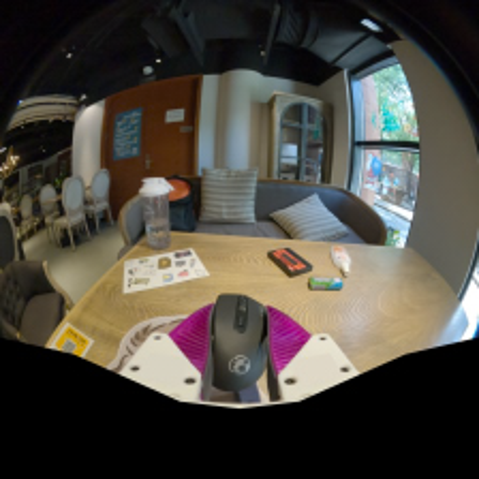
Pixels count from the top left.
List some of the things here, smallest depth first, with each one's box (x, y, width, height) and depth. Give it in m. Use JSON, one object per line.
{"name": "white sticker sheet", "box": [124, 248, 86, 45], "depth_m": 0.472}
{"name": "clear plastic water bottle", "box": [139, 177, 34, 73], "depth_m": 0.475}
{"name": "black and red box", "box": [267, 248, 45, 28], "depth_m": 0.498}
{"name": "white glue bottle", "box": [331, 246, 20, 30], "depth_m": 0.508}
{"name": "gray sofa", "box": [118, 177, 269, 80], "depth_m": 1.218}
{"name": "striped pillow", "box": [269, 195, 80, 47], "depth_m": 1.268}
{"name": "black backpack", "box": [167, 175, 30, 56], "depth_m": 1.278}
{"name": "striped pillow", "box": [199, 169, 58, 53], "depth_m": 1.391}
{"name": "glass door cabinet", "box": [269, 92, 62, 92], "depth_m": 2.164}

